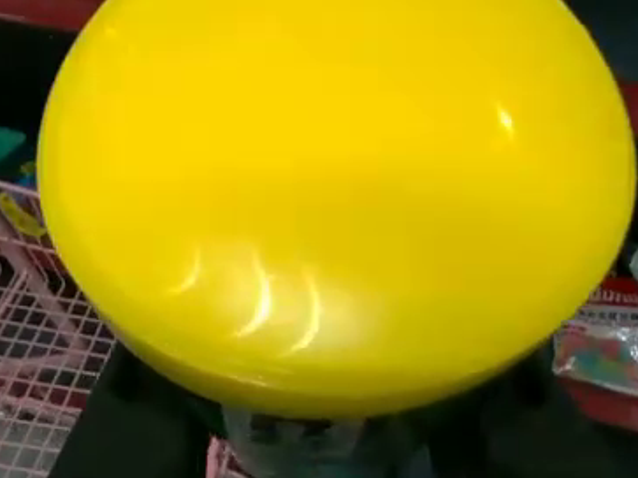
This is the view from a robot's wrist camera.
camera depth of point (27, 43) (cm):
92.1
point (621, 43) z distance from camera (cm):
55.9
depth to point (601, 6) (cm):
62.3
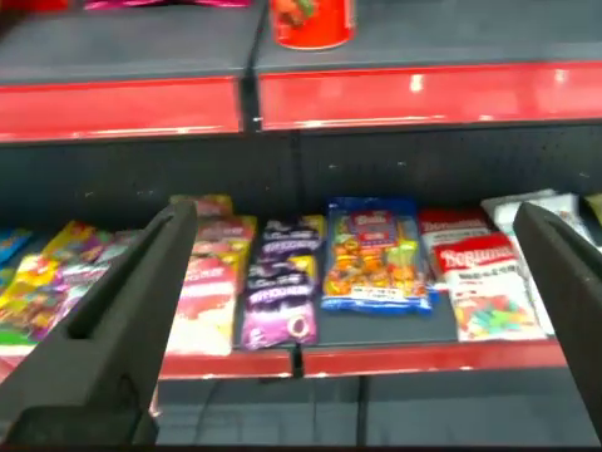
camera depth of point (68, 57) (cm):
34.5
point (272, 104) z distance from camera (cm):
30.2
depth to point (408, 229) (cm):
68.4
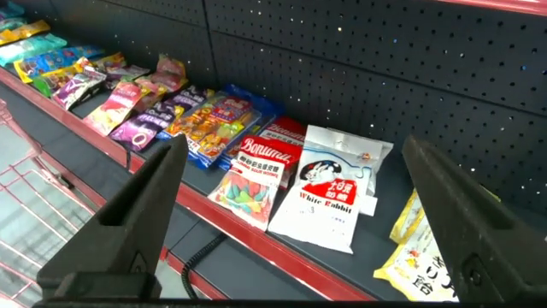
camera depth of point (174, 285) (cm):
88.1
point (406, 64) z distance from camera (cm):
47.0
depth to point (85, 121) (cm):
69.5
